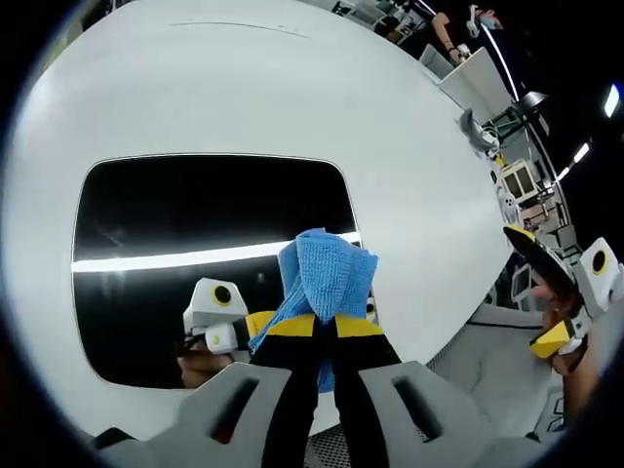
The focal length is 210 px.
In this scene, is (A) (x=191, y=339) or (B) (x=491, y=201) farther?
(B) (x=491, y=201)

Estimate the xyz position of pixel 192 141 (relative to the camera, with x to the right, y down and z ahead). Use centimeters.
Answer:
(-10.6, -7.4, 13.6)

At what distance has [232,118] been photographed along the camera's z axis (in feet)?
0.53

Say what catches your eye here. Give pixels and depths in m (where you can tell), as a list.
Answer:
- mirror (195,223)
- blue cleaning cloth (326,277): 0.121 m

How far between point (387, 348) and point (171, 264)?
0.13 m

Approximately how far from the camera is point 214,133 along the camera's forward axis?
14.8cm

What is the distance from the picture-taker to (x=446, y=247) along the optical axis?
24.5 cm

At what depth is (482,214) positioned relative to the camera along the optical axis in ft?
1.23

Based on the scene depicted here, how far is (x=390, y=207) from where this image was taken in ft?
0.69

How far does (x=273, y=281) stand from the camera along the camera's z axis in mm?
129

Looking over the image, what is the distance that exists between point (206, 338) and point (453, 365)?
0.32 meters

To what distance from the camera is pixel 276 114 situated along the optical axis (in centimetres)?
18.4

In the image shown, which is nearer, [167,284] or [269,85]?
[167,284]

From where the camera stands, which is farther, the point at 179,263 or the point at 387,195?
the point at 387,195

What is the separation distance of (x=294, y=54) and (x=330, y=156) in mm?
232

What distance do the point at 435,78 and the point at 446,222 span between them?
4.001 feet

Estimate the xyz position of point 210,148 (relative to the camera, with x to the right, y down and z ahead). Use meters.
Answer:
(-0.090, -0.067, 0.142)

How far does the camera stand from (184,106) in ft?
0.46
